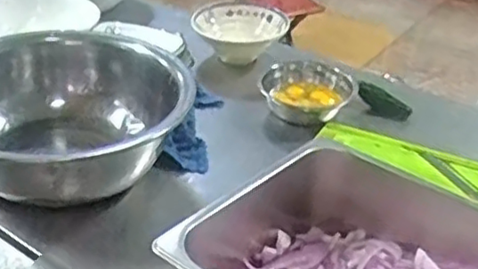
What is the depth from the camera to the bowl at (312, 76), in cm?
119.6
